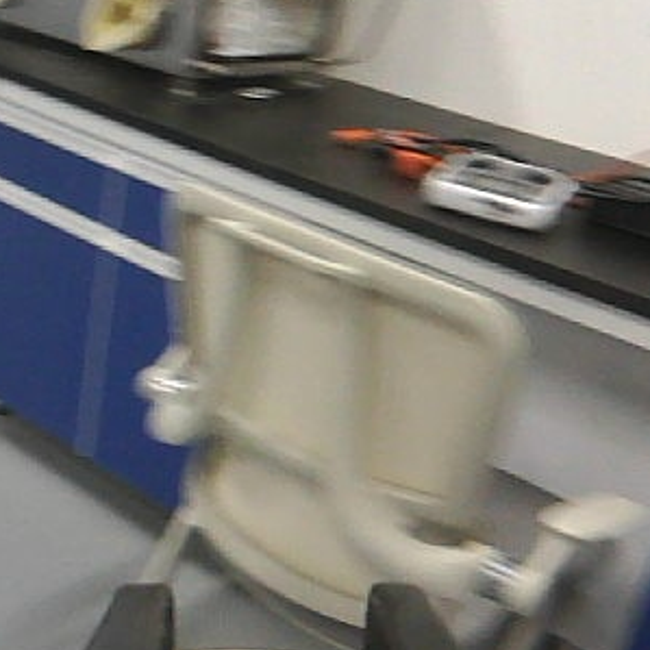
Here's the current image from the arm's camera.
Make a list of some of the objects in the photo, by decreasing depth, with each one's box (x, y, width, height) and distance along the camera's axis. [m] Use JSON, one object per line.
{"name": "gray multimeter", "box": [422, 152, 156, 78], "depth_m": 1.414}
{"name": "beige chair", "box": [139, 187, 498, 437], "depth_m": 1.020}

